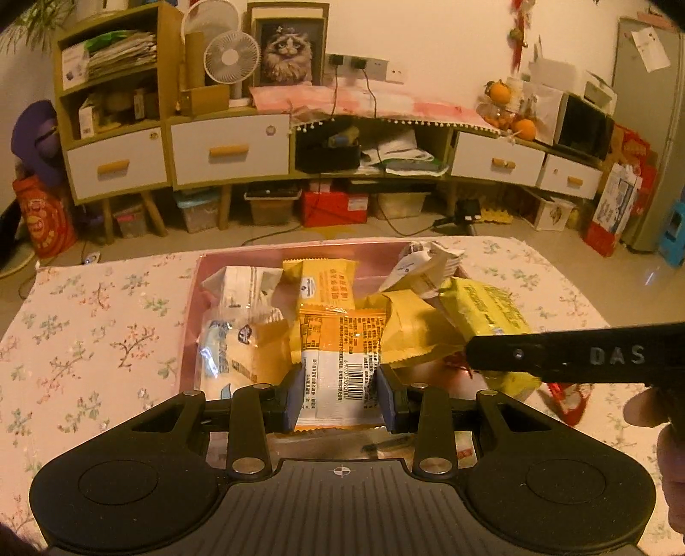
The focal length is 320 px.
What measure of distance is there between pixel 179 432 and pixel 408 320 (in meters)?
0.17

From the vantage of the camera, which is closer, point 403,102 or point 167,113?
point 167,113

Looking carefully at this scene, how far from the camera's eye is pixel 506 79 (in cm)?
105.4

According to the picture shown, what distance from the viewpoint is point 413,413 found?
0.313 feet

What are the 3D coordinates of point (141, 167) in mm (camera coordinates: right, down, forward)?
(-622, -395, 781)

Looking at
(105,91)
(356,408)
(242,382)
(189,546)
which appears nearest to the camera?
(189,546)

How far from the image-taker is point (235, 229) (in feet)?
3.41

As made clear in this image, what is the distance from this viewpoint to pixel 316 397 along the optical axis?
5.38 inches

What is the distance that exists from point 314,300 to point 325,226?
86.9 cm

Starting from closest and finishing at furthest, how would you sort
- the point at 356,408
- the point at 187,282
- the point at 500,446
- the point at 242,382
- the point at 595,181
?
the point at 500,446 → the point at 356,408 → the point at 242,382 → the point at 187,282 → the point at 595,181

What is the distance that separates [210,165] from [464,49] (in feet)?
3.64

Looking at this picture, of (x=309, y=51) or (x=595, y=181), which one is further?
(x=595, y=181)

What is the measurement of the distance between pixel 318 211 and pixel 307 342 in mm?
943

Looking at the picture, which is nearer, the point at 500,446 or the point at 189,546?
the point at 189,546

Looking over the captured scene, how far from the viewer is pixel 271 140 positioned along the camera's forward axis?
84.7 centimetres

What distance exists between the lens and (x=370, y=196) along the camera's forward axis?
43.05 inches

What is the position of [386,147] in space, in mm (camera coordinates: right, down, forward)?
(143, -500, 985)

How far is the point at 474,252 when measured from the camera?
418mm

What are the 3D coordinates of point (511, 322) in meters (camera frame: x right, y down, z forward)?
(0.100, 0.016, 0.172)

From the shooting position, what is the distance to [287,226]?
1076 mm

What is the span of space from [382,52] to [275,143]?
59.4 centimetres

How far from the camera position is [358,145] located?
0.93 metres

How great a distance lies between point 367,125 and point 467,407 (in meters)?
1.03
